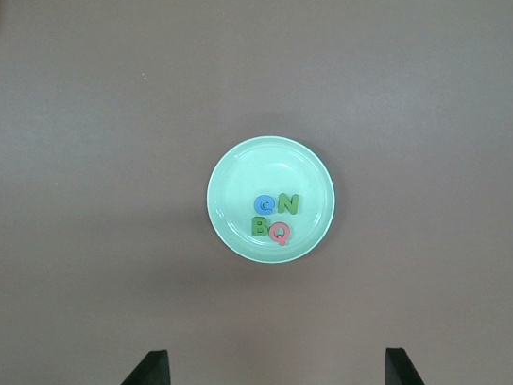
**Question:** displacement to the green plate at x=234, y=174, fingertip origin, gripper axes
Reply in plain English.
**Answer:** That's 91 millimetres to the left, 86 millimetres up and 431 millimetres forward.

